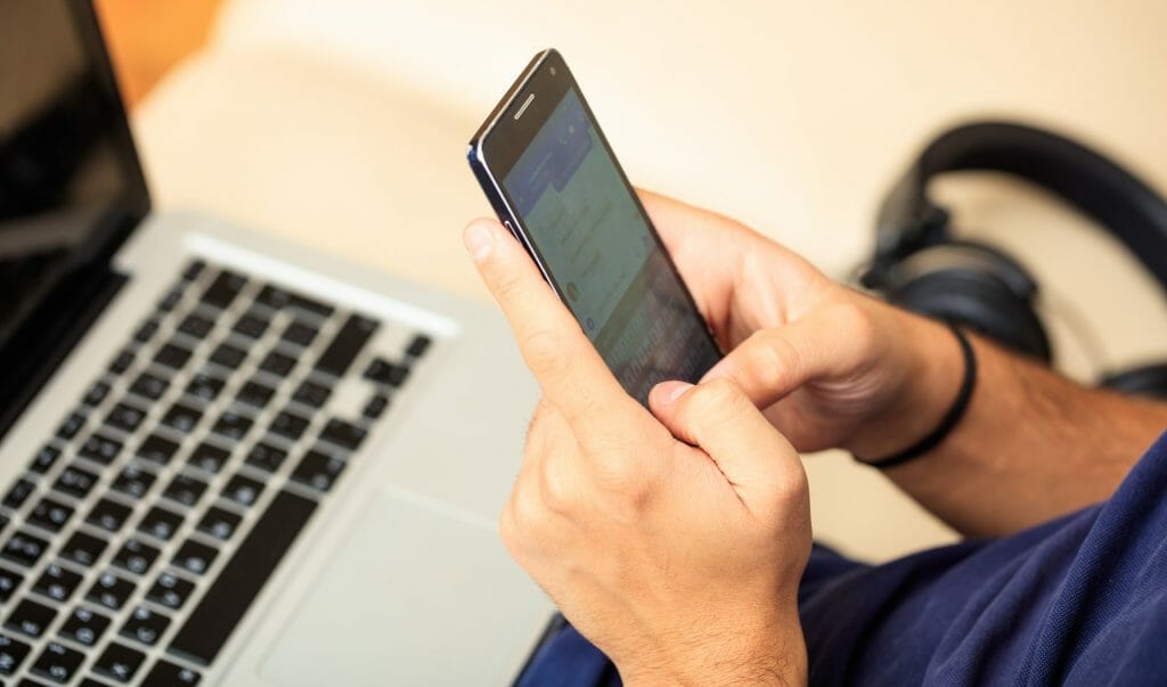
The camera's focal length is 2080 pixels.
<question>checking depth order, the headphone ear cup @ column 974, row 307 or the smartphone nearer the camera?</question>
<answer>That would be the smartphone.</answer>
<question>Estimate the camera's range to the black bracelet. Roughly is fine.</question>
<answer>It's 80 centimeters away.</answer>
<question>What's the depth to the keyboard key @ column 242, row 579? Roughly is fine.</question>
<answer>It's 78 centimeters away.</answer>
